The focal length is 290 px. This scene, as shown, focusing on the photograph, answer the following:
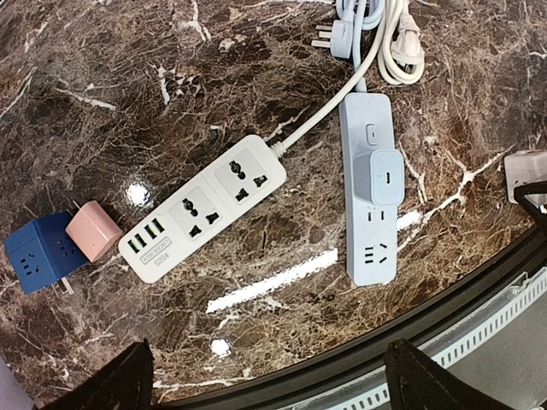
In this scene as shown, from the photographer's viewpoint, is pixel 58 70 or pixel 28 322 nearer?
pixel 58 70

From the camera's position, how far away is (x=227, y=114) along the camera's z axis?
0.256 metres

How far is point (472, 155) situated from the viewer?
272 millimetres

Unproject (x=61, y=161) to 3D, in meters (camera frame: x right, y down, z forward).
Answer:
(-0.214, -0.047, 0.252)

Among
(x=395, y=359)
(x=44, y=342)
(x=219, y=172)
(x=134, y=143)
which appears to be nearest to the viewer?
(x=395, y=359)

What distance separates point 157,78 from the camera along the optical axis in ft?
0.814

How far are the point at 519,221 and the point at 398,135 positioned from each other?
8.74 inches

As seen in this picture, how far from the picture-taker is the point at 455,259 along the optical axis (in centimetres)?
28.5

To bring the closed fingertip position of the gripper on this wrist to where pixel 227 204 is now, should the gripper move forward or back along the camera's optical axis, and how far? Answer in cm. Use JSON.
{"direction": "forward", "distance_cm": 14.3}

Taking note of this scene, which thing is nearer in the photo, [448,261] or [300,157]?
[300,157]

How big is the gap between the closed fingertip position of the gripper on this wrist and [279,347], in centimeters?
21.6

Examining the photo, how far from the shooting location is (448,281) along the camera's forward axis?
288 mm

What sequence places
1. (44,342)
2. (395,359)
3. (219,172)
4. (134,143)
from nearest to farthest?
(395,359)
(219,172)
(134,143)
(44,342)

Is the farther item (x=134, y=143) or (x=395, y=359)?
(x=134, y=143)

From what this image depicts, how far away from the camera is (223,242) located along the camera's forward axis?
0.886 ft

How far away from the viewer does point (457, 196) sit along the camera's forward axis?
27.7 centimetres

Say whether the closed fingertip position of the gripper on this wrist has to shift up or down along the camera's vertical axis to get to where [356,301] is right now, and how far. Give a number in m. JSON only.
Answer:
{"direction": "down", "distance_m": 0.045}

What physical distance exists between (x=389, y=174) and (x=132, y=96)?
9.36 inches

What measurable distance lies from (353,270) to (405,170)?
0.113m

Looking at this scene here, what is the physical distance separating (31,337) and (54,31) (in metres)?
0.383

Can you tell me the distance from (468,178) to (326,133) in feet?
0.579

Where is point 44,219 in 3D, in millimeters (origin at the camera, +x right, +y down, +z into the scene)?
(-203, 12, 215)

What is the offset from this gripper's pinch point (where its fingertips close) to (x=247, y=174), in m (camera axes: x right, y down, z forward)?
(-0.018, -0.079, 0.141)

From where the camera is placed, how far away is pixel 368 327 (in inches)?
11.36

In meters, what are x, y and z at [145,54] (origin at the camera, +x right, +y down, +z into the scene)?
(-0.118, -0.149, 0.244)

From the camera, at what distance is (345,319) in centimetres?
28.6

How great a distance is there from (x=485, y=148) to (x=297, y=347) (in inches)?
12.32
